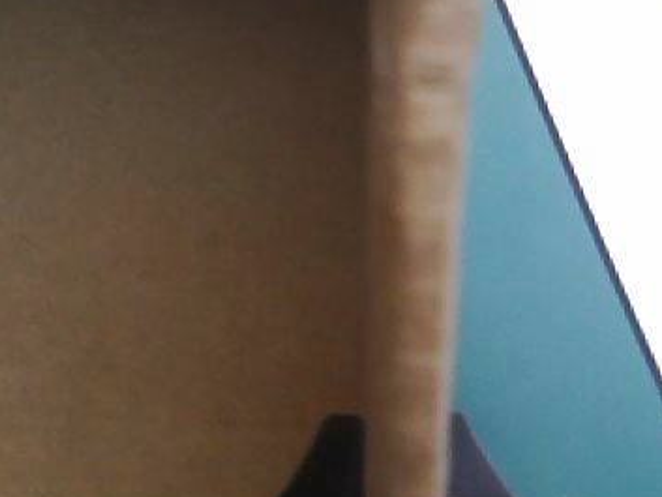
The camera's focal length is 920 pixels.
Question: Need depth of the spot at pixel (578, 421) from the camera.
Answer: Approx. 236 mm

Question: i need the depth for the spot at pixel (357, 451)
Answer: Approx. 107 mm

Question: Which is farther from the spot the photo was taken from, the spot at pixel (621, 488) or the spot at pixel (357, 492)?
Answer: The spot at pixel (621, 488)

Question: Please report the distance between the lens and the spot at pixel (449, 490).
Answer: Approx. 95 mm

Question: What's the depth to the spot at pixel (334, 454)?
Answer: Approx. 105 mm

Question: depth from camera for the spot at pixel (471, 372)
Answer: Approx. 235 mm

